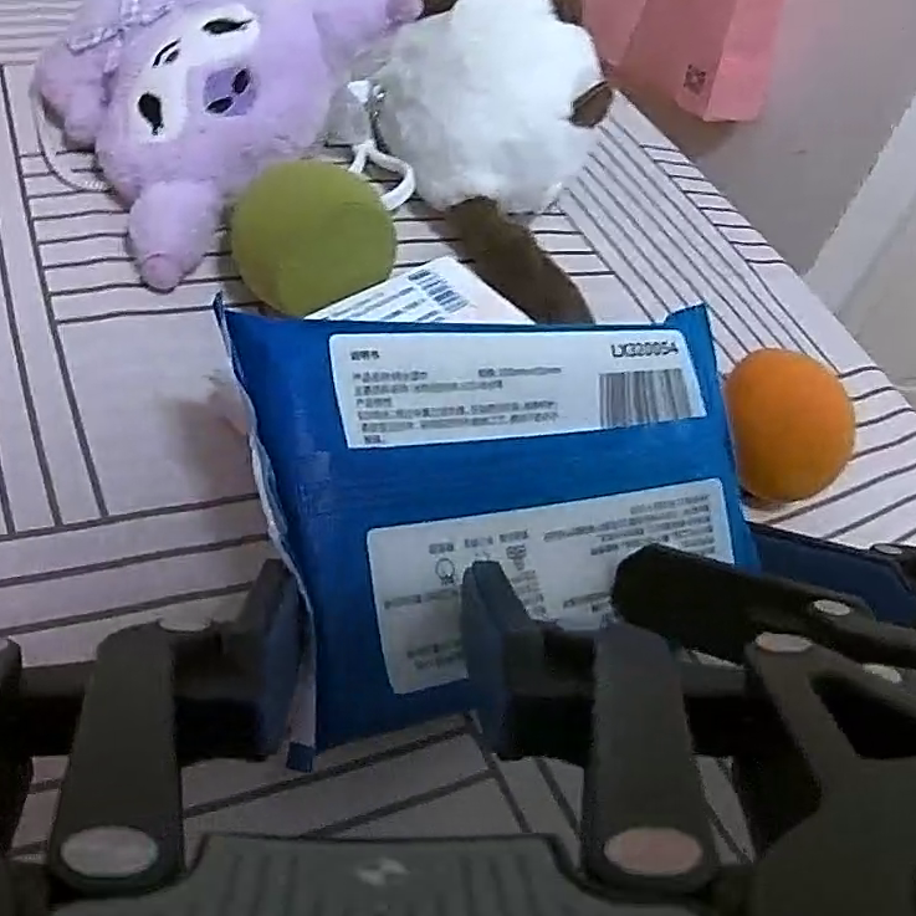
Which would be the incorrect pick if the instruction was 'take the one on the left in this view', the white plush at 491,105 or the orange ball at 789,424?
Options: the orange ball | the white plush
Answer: the orange ball
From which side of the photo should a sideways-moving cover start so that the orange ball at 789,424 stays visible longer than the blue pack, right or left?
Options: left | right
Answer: left
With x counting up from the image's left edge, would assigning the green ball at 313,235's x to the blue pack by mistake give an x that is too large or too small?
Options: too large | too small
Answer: too small
